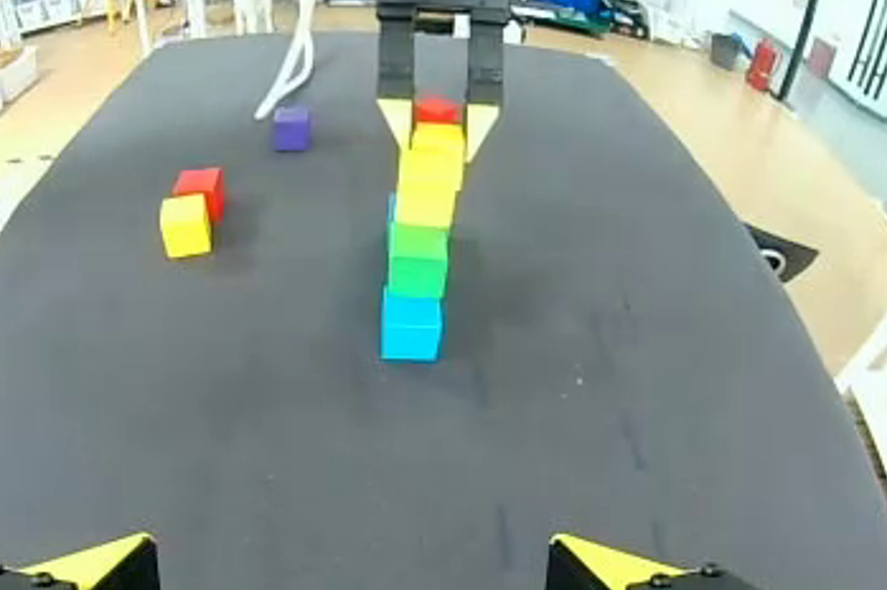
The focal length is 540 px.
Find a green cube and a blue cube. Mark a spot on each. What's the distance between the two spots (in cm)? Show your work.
Green cube: pixel (415, 245), depth ~ 27.1 cm
Blue cube: pixel (410, 336), depth ~ 28.9 cm
Offset in the image plane ~ 4.6 cm
Depth offset = 28.9 - 27.1 = 1.8 cm
Distance = sqrt(offset in the image plane**2 + depth offset**2) = sqrt(4.6**2 + 1.8**2) = 4.9 cm
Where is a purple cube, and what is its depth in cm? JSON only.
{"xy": [291, 125], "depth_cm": 42.8}
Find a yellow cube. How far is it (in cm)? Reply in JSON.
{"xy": [184, 214], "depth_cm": 33.6}
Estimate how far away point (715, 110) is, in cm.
260.3
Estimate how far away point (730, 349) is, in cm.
31.5
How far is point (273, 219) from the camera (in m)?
0.381
